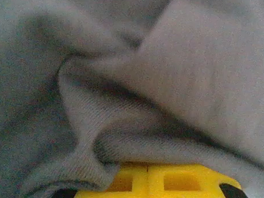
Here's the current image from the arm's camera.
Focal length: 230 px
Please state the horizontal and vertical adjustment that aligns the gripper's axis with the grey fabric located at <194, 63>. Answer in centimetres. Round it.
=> Correction is 2 centimeters right and 4 centimeters up.
